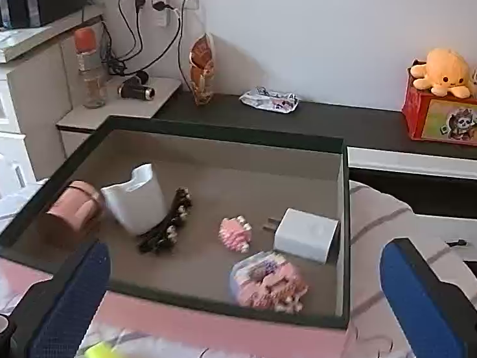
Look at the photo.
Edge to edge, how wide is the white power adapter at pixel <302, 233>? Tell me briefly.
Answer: I'd put it at 1.9 in.
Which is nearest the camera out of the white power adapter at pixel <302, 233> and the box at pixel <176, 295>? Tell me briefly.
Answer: The nearer one is the box.
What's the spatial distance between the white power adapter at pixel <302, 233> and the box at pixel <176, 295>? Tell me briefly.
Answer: ~5.4 in
